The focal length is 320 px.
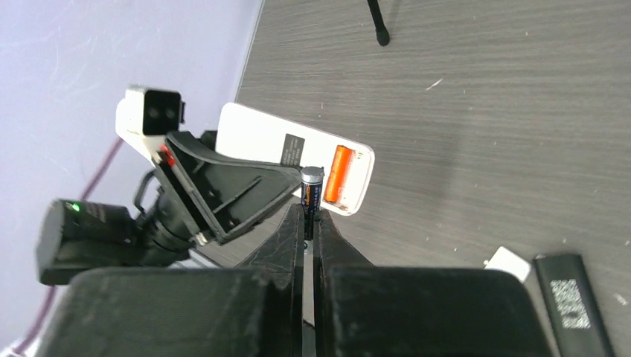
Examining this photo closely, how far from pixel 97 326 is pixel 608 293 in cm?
39.5

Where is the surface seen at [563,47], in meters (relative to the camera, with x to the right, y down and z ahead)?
(0.266, -0.143, 0.344)

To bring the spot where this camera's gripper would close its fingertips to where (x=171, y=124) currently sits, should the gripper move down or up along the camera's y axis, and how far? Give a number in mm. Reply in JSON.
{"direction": "up", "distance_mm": 69}

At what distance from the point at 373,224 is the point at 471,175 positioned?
140 millimetres

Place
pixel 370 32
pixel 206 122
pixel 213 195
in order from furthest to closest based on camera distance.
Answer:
pixel 206 122, pixel 370 32, pixel 213 195

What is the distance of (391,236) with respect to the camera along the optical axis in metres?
0.43

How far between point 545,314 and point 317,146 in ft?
0.94

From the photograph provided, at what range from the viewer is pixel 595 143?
313mm

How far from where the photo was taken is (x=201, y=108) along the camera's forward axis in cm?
72.8

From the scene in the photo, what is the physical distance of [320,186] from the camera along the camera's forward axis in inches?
5.19

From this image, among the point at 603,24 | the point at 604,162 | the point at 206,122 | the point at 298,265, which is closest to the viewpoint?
the point at 298,265

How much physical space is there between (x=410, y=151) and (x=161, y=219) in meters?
0.31

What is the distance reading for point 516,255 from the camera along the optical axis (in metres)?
0.34

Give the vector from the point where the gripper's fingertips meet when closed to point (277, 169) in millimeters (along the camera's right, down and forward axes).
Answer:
(-27, -24, 93)

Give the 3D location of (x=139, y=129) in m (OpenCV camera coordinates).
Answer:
(-0.153, -0.043, 0.275)

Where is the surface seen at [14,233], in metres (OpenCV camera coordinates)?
(-0.497, 0.089, 0.523)

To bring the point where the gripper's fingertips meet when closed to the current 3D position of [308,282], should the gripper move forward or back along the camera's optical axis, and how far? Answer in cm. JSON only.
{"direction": "back", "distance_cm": 10.9}

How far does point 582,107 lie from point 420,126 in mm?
169

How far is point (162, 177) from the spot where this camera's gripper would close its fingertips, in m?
0.17

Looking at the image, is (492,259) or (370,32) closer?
(492,259)

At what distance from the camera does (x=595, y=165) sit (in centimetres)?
31.0

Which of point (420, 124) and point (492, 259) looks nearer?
point (492, 259)

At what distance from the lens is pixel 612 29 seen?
12.67 inches

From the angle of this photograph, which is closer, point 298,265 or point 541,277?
point 298,265

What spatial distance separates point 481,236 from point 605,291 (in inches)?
4.37

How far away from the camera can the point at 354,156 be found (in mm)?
228

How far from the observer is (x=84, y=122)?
0.57 m
